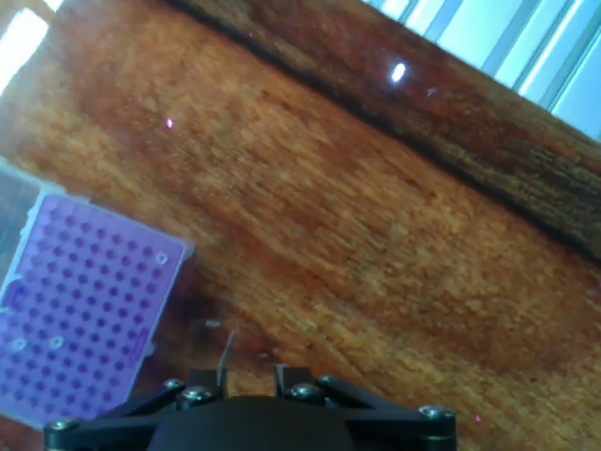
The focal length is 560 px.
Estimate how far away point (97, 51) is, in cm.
35.0
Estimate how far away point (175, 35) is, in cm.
34.8
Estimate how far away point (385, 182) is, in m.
0.343
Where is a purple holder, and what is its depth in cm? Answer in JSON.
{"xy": [90, 277], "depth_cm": 30.4}
